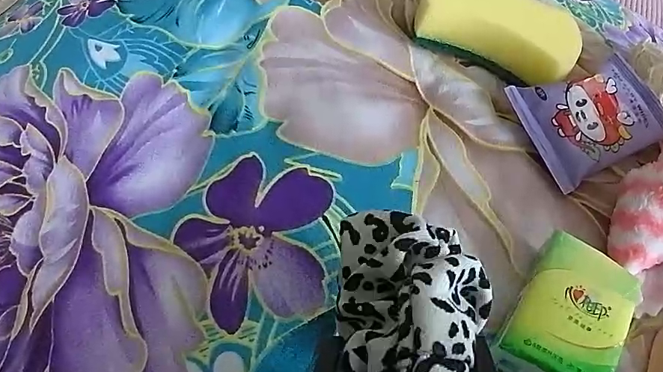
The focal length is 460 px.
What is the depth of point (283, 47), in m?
0.223
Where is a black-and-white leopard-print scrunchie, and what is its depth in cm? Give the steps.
Location: (411, 311)
Edges: (340, 357), (472, 364)
Span in the image = √((472 - 340)² + (364 - 357)²) = 132 px
Real span ≈ 3.0 cm
Depth = focal length · real span / span in the image = 460 · 3.0 / 132 = 10.5 cm
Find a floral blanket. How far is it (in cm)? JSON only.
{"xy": [79, 256], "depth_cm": 14.7}
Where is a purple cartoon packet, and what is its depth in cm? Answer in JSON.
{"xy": [587, 125], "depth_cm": 22.0}
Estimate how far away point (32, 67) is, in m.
0.180
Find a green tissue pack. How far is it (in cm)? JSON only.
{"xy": [566, 331], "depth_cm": 15.8}
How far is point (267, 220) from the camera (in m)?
0.175
